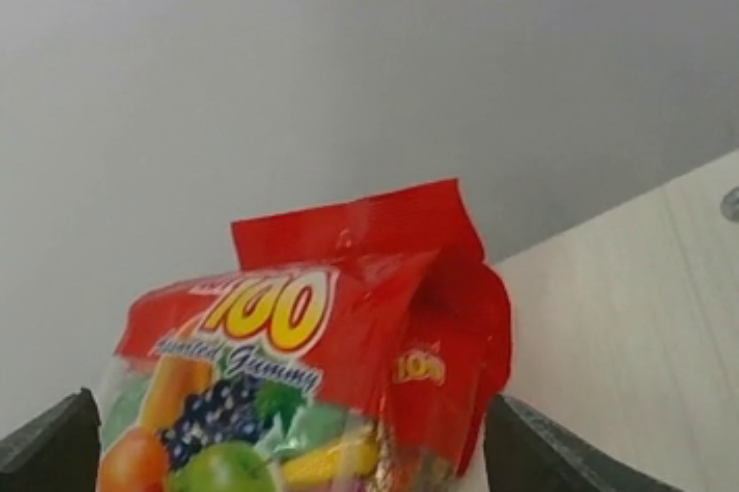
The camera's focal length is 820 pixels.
What's the approach distance from the fingertips to the red bag located at <293, 397>? Use cm. Just the number.

4.2

Is the closest approach of the TCP's axis to the red bag located at <293, 397> within 3 cm?

no

